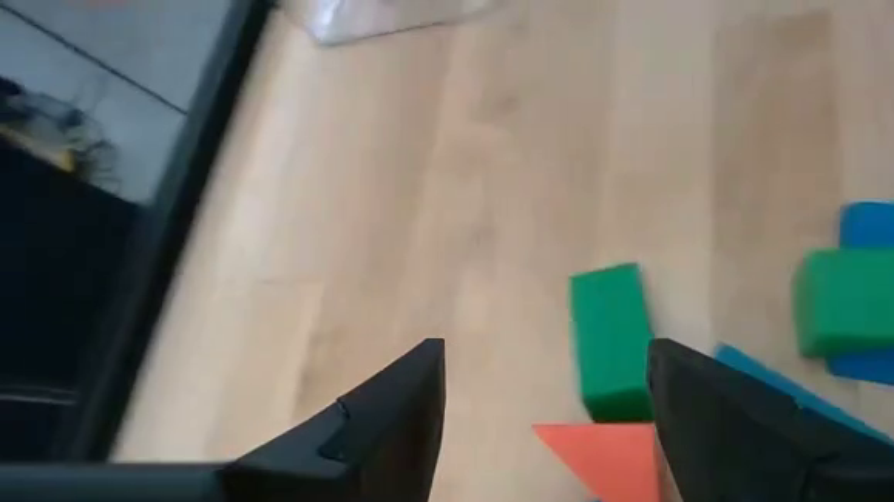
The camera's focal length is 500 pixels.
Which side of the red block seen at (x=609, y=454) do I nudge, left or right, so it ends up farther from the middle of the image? left
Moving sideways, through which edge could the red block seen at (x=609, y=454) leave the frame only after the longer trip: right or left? left
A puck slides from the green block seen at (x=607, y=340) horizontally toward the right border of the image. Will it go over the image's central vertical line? no
